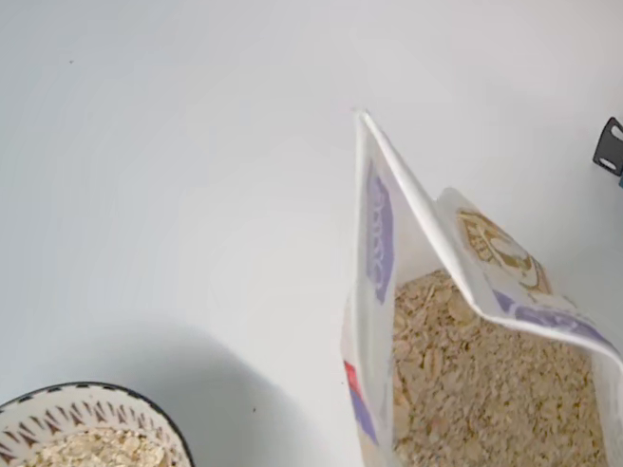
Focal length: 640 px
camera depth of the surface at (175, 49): 0.464 meters
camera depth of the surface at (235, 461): 0.351 meters
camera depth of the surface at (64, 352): 0.393 meters
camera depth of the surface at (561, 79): 0.396 meters
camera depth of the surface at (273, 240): 0.393 meters
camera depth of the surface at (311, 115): 0.423 meters
